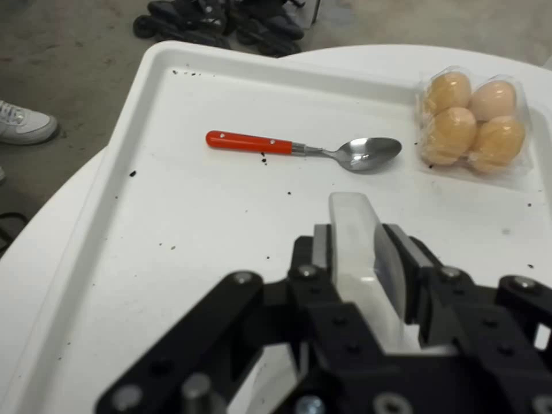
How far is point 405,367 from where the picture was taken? 91mm
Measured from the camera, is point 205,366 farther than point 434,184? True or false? False
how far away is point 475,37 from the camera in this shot 1789mm
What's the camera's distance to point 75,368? 310mm
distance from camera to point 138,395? 80mm
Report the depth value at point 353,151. 433mm
